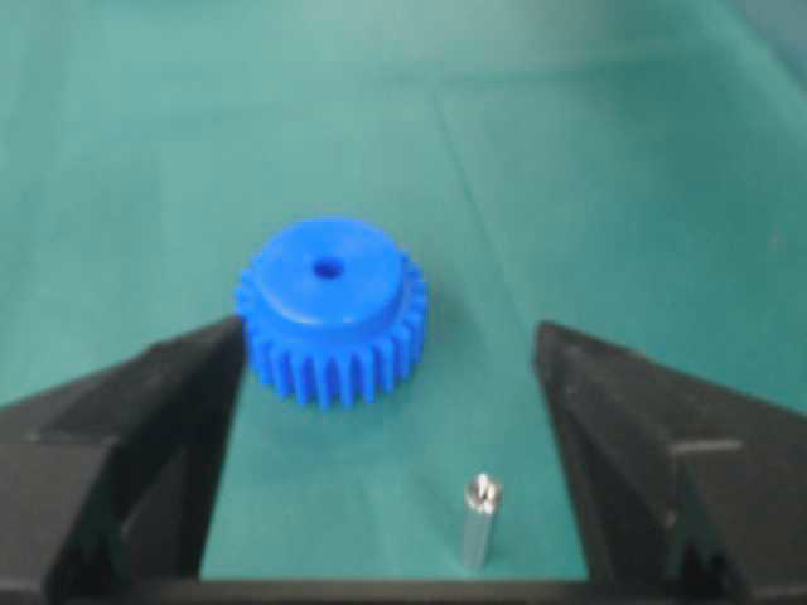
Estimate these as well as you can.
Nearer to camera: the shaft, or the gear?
the shaft
